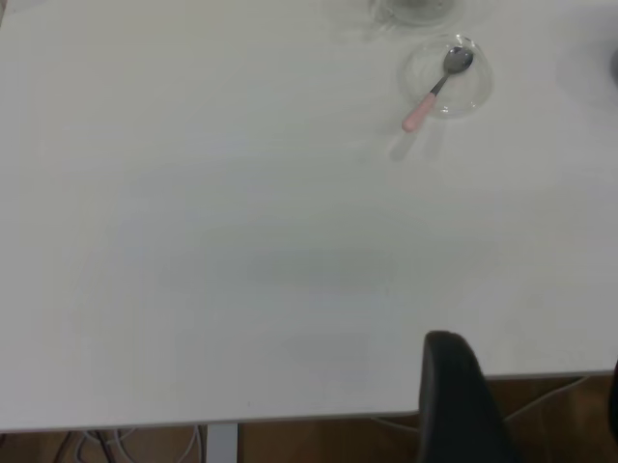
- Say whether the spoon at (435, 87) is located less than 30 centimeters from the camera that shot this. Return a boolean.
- False
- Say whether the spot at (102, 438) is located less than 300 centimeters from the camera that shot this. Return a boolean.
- True
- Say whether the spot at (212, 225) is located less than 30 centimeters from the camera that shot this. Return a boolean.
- False
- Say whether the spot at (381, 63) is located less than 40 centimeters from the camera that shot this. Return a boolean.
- False
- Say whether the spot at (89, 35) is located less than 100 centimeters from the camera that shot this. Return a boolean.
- True
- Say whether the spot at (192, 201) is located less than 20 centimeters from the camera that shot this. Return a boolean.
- False
